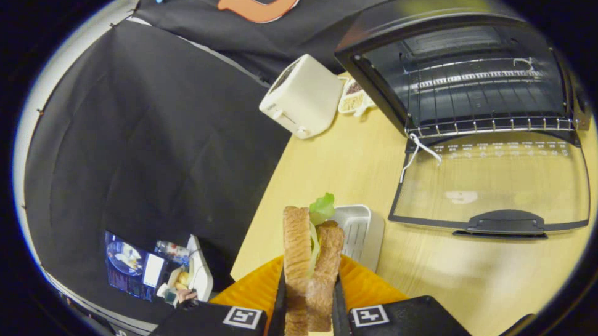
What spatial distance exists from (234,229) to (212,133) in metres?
0.634

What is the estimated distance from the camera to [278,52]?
26.36 inches

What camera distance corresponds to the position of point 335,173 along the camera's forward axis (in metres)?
0.407

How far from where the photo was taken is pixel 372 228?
0.227 meters

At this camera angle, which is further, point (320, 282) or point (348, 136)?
point (348, 136)

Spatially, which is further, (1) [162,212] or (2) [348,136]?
(1) [162,212]

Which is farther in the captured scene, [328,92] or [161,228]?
[161,228]

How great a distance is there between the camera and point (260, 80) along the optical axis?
822 millimetres

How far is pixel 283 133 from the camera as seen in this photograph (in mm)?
938

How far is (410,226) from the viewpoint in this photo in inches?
8.82

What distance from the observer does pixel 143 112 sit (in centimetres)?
72.9

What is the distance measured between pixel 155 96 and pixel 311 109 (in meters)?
0.750

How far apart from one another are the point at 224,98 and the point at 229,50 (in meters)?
0.264

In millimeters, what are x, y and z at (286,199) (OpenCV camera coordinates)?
(-28, 84, 462)

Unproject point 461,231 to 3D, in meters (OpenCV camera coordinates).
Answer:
(0.192, 0.082, 0.170)

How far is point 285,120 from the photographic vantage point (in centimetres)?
48.7

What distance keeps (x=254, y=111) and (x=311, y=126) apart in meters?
0.464
